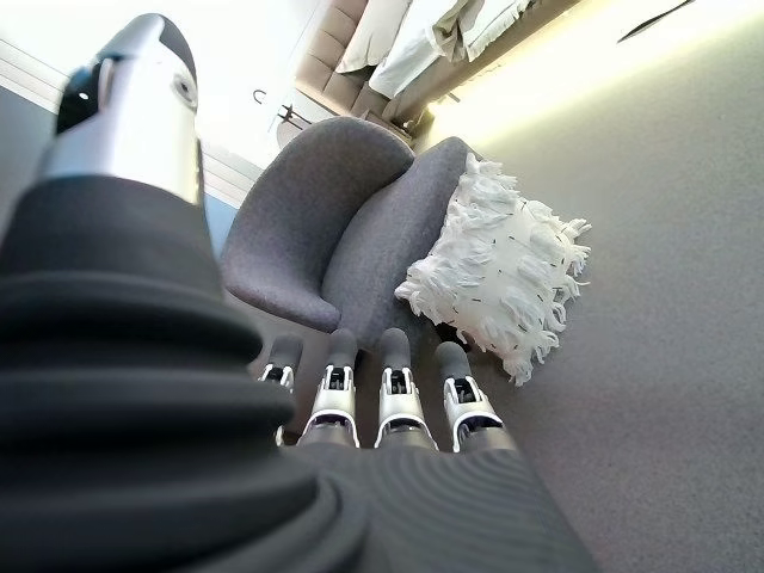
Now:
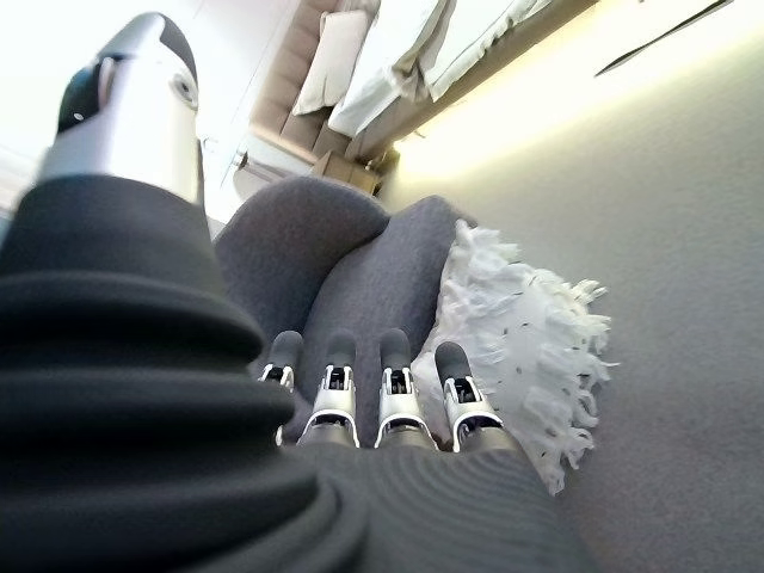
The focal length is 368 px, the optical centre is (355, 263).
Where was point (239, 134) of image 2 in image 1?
[285, 88]
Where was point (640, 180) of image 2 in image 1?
[638, 134]
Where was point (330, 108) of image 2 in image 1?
[372, 67]
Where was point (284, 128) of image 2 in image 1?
[327, 86]
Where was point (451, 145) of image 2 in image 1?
[483, 107]
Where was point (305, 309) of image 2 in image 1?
[333, 241]
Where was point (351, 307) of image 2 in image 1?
[373, 230]
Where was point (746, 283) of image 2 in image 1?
[701, 213]
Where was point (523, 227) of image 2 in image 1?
[534, 178]
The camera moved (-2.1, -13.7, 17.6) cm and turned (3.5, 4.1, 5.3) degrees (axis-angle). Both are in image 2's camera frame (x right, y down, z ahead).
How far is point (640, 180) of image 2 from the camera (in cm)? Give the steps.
In image 1: (638, 134)
Lens distortion: too large to triangulate
Depth ≈ 81.2 cm
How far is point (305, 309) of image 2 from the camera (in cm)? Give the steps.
In image 1: (333, 241)
Lens distortion: small
With the camera's turn undone = (333, 241) rotated by (-3.5, -4.1, -5.3) degrees = (306, 267)
Shift in y = 267 − 309 = -42 px
Pixels from centre = 267 − 263 = 4 px
Depth = (focal length × move down − pixels from centre × move ahead) / shift = (368 × (-13.7) − 4 × 17.6) / (-42) = (-5041.6 − 70.4) / (-42) = -5112 / (-42) = 121.7 cm
